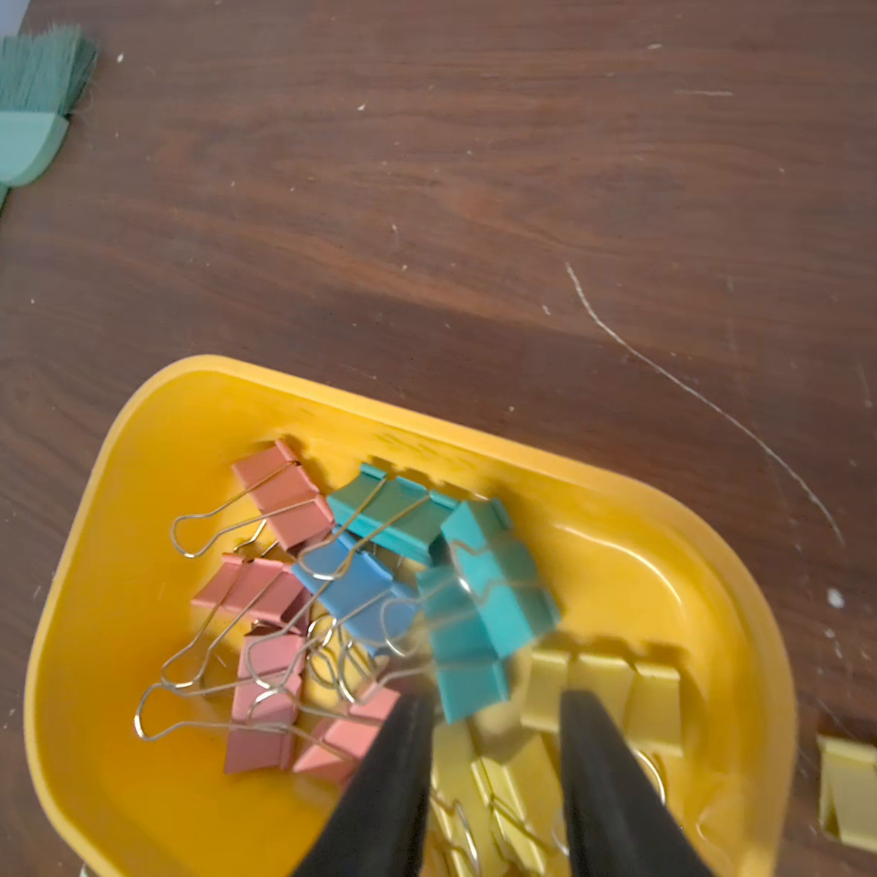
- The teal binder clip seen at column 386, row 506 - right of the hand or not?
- Nope
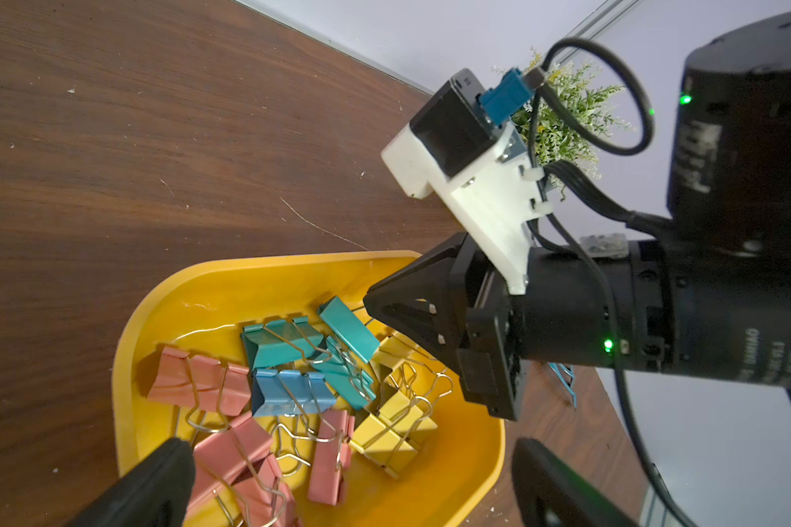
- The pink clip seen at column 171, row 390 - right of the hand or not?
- Nope
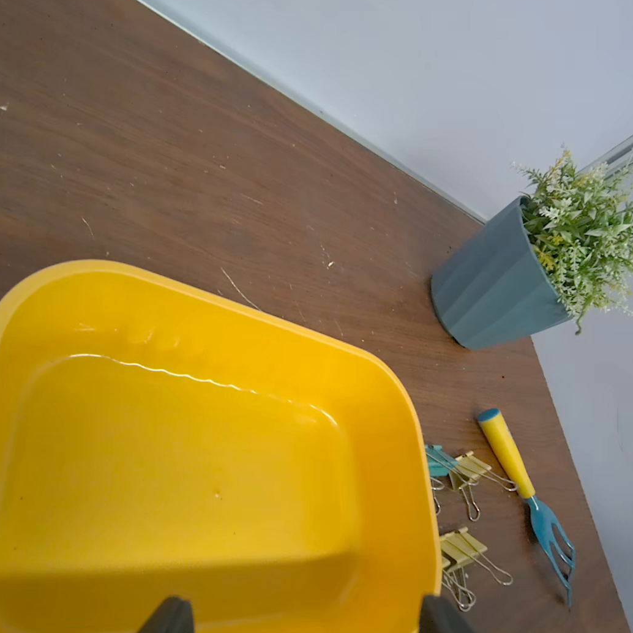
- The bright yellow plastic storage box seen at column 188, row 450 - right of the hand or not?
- Nope
